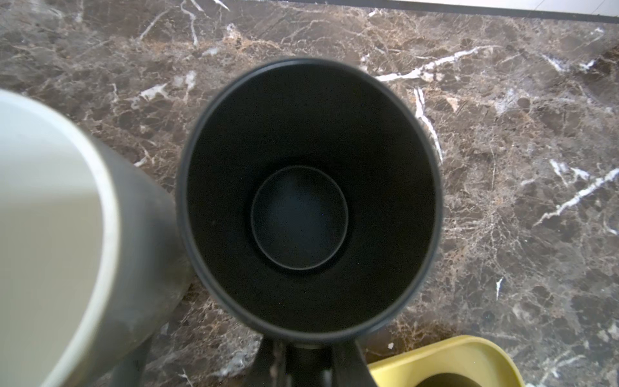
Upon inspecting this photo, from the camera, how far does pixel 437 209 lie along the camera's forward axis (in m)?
0.071

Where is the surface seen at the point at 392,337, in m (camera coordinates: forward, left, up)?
(0.151, -0.060, -0.094)

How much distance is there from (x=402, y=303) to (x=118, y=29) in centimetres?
26.2

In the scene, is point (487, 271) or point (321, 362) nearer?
point (321, 362)

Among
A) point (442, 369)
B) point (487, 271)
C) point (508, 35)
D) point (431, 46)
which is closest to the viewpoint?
point (442, 369)

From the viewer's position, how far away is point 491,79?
0.742ft

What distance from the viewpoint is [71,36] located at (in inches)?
6.58

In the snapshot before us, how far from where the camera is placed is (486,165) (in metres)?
0.199

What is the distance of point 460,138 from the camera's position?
20.2 centimetres

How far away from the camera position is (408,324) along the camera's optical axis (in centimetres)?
15.5

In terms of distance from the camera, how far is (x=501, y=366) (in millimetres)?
147

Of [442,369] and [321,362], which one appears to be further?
[442,369]

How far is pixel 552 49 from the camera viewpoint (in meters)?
0.253

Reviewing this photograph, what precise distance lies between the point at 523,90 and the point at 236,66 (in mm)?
293

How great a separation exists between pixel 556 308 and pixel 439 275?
4.18 inches

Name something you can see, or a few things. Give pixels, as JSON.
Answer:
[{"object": "grey mug", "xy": [50, 234]}, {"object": "black mug", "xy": [308, 201]}]

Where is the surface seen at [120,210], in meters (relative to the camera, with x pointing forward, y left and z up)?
(0.059, 0.050, -0.004)

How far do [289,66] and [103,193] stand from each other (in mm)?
66
